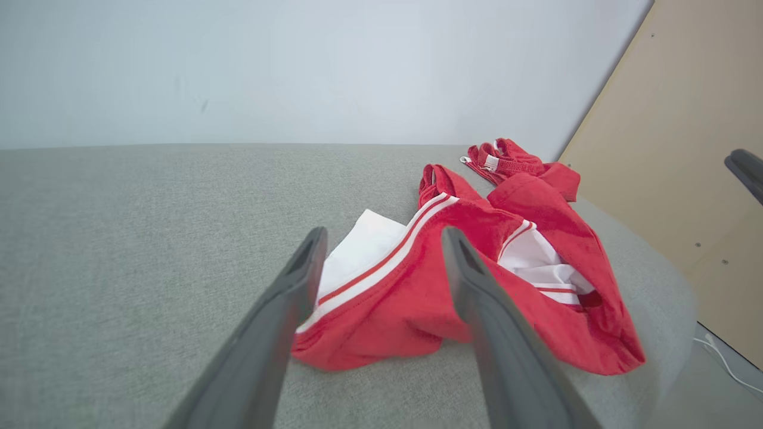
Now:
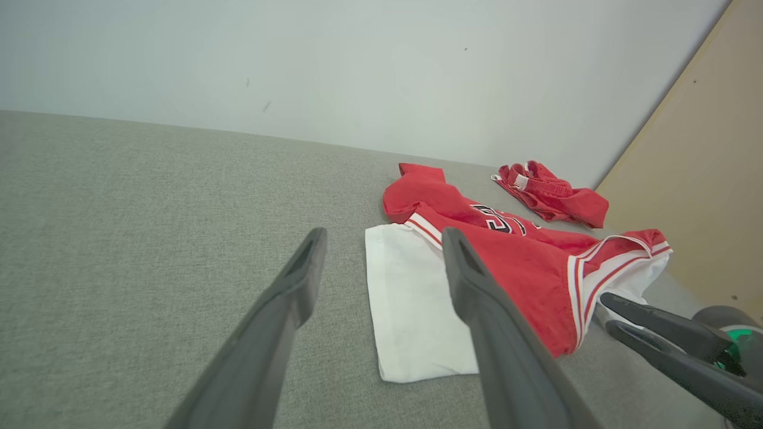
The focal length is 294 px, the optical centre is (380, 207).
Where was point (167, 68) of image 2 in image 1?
[78, 78]
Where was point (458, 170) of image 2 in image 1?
[425, 156]
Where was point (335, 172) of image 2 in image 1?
[290, 181]
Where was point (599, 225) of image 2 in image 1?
[573, 198]
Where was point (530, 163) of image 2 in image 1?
[499, 141]
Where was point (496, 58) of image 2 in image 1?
[454, 28]
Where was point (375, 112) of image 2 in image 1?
[331, 100]
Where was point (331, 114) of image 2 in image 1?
[282, 107]
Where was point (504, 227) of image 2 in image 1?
moved
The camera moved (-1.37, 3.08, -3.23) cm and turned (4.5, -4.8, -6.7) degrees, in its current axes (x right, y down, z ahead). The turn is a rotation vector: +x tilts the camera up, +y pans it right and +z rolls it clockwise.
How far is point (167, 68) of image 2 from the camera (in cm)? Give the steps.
Same point in image 1: (78, 78)
Lens distortion: too large to triangulate
Depth by eye: about 41.7 cm
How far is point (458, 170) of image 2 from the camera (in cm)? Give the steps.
Same point in image 1: (425, 156)
Lens distortion: small
With the camera's turn undone = (425, 156) rotated by (-4.5, 4.8, 6.7) degrees = (454, 186)
Shift in y = 186 - 170 = 16 px
Pixels from centre = 186 - 207 = -21 px
Depth = (focal length * move down - pixels from centre * move ahead) / shift = (294 * 3.08 - (-21) * (-3.23)) / 16 = (905.52 - 67.83) / 16 = 837.69 / 16 = 52.4 cm
